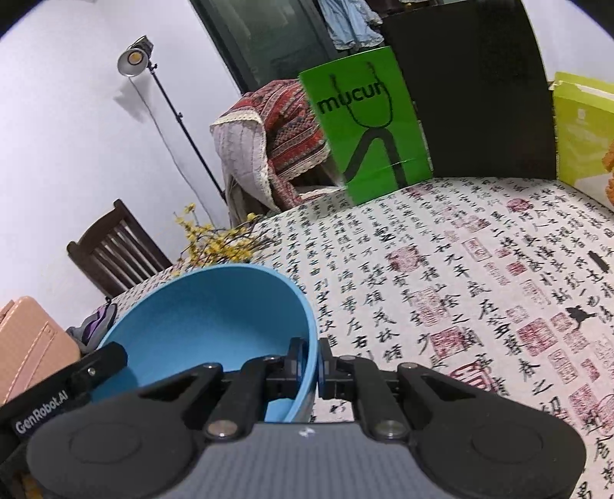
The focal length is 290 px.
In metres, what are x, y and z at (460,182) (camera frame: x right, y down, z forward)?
(0.290, -0.179, 0.468)

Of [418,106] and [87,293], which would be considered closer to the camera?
[418,106]

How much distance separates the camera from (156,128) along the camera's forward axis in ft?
5.154

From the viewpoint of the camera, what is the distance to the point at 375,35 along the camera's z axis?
1753 mm

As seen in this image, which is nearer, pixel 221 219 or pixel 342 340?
pixel 342 340

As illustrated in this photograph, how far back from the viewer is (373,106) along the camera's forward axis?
435 millimetres

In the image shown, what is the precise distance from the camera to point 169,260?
1395 millimetres

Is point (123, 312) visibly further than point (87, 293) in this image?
No

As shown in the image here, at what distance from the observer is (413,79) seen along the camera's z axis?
393mm

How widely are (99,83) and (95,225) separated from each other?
3.291ft

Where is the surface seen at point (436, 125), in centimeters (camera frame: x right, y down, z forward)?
(23.8, -28.0, 43.5)

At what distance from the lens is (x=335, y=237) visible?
0.497 metres

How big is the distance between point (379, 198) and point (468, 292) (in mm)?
305

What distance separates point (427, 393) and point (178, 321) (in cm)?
17.2

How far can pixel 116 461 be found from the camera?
0.120ft

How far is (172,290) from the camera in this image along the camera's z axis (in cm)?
18.3

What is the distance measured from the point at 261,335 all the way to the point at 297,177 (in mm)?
1047
